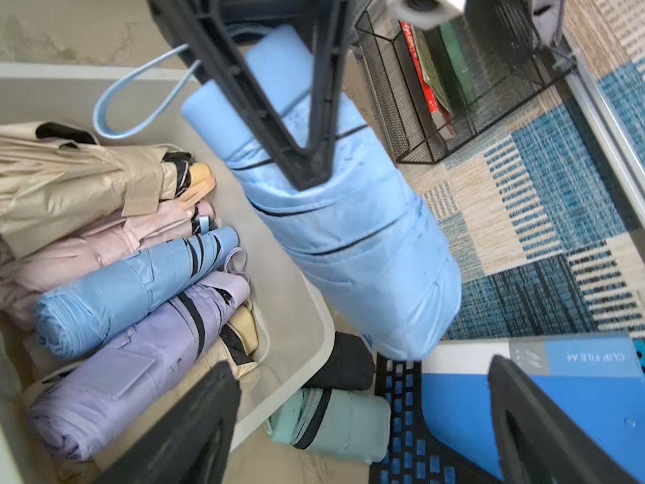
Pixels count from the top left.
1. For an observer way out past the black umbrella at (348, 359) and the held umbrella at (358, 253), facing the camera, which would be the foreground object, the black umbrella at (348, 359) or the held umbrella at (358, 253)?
the black umbrella
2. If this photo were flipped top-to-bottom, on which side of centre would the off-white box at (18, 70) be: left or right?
left
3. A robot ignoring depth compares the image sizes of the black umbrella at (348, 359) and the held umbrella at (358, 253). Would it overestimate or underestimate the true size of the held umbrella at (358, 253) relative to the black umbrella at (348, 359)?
overestimate
